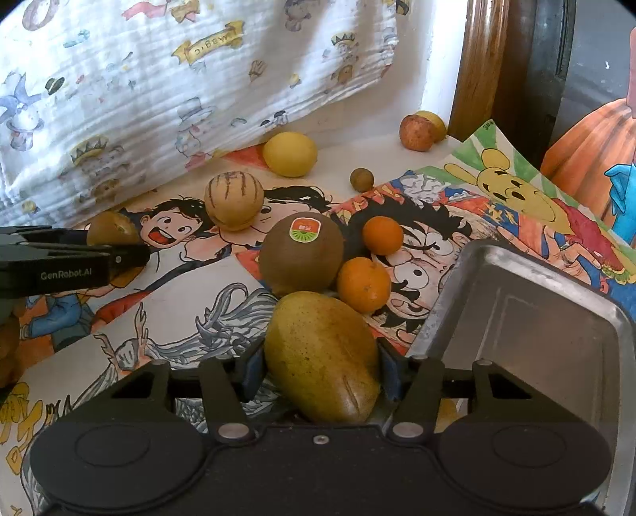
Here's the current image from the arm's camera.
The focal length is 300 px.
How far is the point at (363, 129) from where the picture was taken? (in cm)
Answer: I'd say 43.3 centimeters.
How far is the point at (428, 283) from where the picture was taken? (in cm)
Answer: I'd say 22.1 centimeters.
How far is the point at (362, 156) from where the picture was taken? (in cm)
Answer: I'd say 39.9 centimeters.
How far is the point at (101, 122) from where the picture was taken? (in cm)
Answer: I'd say 17.4 centimeters.
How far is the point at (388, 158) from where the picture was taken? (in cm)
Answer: I'd say 40.4 centimeters.
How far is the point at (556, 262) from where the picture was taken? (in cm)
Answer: I'd say 23.3 centimeters.
